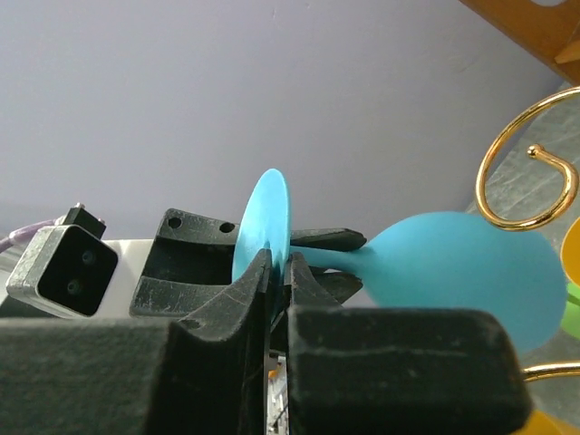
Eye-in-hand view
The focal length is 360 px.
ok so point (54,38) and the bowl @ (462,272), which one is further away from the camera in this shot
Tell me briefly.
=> Of point (54,38) and the bowl @ (462,272), the camera is farther from point (54,38).
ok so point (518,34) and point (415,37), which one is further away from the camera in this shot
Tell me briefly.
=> Of point (518,34) and point (415,37), the camera is farther from point (415,37).
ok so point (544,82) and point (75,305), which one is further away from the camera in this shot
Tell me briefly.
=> Of point (544,82) and point (75,305), the camera is farther from point (544,82).
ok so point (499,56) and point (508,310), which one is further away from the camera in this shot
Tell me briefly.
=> Of point (499,56) and point (508,310), the camera is farther from point (499,56).
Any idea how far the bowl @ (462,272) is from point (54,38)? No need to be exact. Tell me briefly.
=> The bowl @ (462,272) and point (54,38) are 25 inches apart.
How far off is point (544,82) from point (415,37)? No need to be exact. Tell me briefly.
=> The Euclidean distance from point (415,37) to point (544,82) measures 9 inches.
